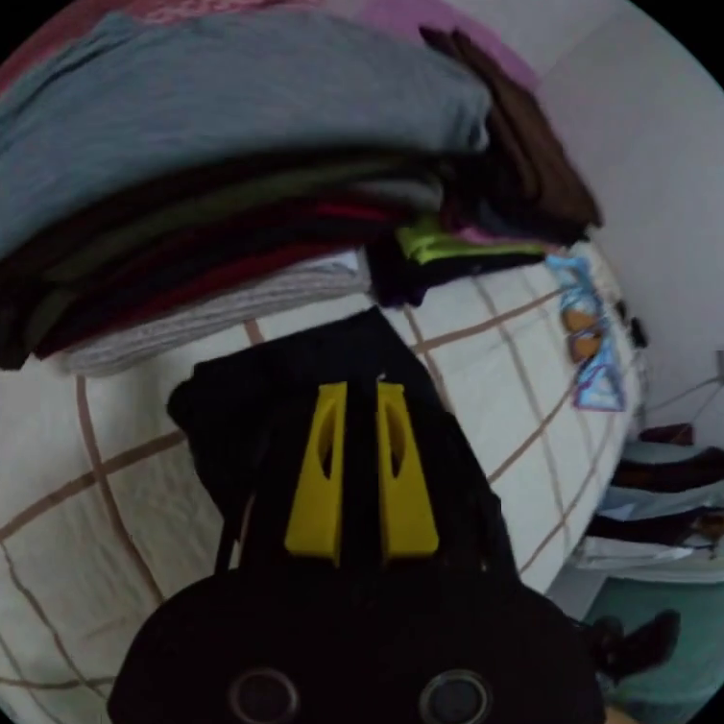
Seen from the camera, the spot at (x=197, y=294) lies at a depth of 19.9 centimetres.
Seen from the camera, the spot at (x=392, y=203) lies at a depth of 20.7 centimetres.
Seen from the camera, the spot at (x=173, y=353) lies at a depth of 25.5 centimetres.
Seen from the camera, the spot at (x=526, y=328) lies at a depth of 51.4 centimetres.
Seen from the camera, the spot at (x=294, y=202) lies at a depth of 16.3 centimetres.
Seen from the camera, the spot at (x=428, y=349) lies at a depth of 38.6 centimetres.
